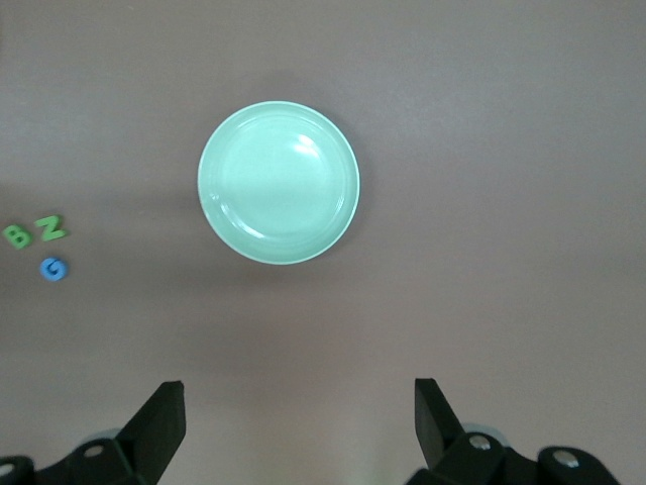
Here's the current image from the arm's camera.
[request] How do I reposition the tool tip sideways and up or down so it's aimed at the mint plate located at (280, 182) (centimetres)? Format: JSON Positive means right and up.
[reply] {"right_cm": -4.3, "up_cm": 9.9}
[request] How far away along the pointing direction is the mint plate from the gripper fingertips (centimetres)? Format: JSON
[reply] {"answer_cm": 34.7}
